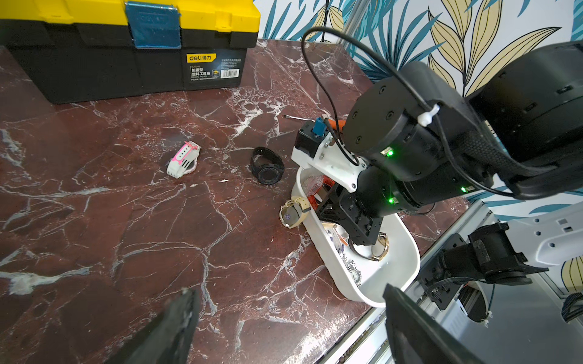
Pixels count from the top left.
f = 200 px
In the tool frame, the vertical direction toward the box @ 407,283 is down.
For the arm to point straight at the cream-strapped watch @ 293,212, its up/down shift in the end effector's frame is 4 inches down.
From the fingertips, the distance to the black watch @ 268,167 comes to 11 inches.
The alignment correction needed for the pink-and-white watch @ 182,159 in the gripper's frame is 7 inches to the left and 1 inch down.
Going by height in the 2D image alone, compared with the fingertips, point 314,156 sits higher.
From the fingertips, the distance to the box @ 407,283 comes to 12 inches.
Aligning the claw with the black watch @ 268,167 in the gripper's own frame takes 2 inches to the left and 2 inches down.
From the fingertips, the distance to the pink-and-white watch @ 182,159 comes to 11 inches.
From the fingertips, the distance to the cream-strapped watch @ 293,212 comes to 9 inches.
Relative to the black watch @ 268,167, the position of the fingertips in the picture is lower.
